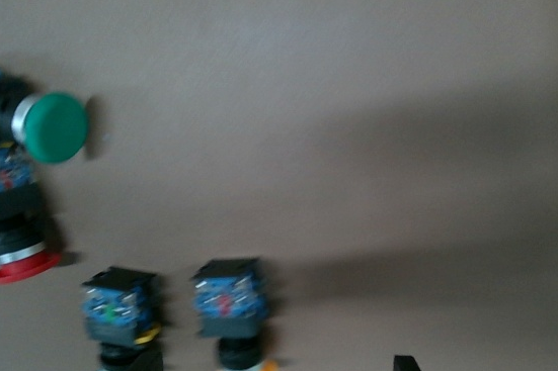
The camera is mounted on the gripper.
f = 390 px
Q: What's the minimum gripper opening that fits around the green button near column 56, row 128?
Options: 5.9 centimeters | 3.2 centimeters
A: 3.2 centimeters
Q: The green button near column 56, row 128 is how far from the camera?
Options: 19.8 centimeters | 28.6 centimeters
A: 19.8 centimeters
